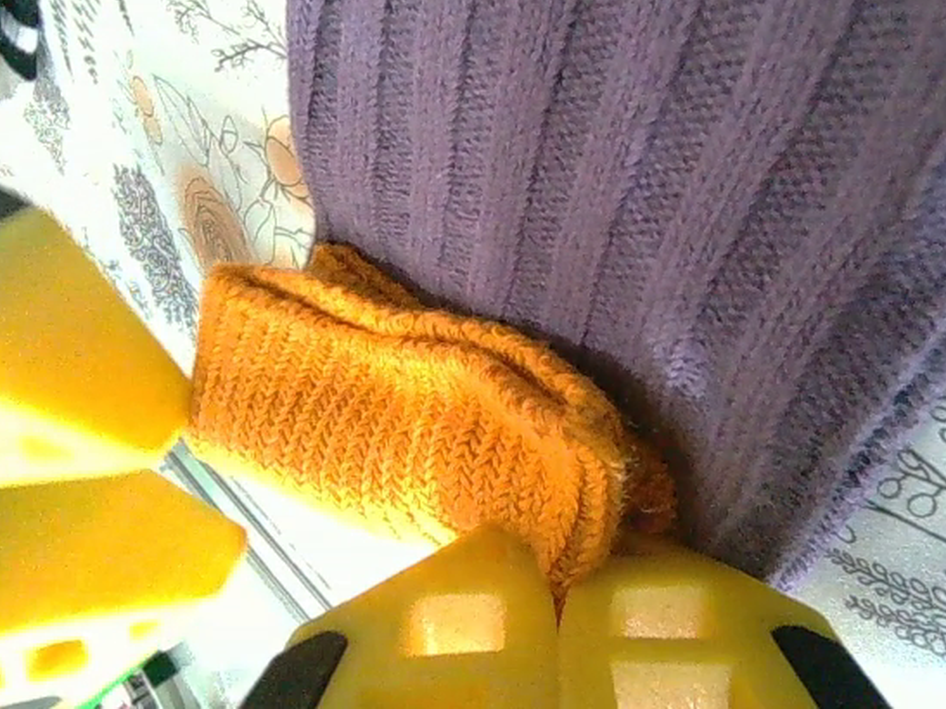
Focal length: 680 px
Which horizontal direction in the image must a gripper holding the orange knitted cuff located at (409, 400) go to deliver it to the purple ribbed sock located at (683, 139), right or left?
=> Right
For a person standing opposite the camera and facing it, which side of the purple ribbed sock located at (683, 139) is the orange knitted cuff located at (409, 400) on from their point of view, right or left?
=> Right
